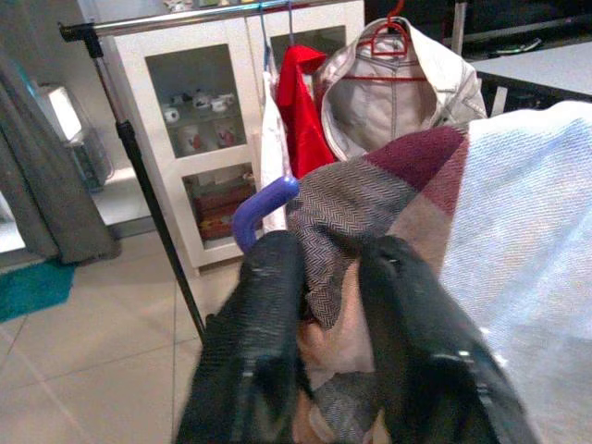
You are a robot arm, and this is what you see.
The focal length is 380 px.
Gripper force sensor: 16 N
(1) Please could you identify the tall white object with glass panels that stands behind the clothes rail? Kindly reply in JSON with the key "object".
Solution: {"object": "cabinet"}
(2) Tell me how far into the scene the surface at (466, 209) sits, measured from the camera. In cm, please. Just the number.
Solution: 10.0
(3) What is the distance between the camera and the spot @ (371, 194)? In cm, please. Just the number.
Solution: 10.4
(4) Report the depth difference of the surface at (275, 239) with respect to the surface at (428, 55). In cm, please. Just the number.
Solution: -57.5
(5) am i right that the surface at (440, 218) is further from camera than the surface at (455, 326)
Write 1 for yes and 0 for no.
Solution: 1
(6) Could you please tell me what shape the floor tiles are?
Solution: The floor tiles look rectangular, with straight grout lines between them.
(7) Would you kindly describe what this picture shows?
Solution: A dark two-fingered gripper is in front of a patterned cloth garment on a purple hanger, with other clothes on a metal rail, a white glass-fronted cabinet and a tiled floor behind.
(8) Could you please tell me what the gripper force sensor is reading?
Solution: The gripper force sensor is reading 16 N.
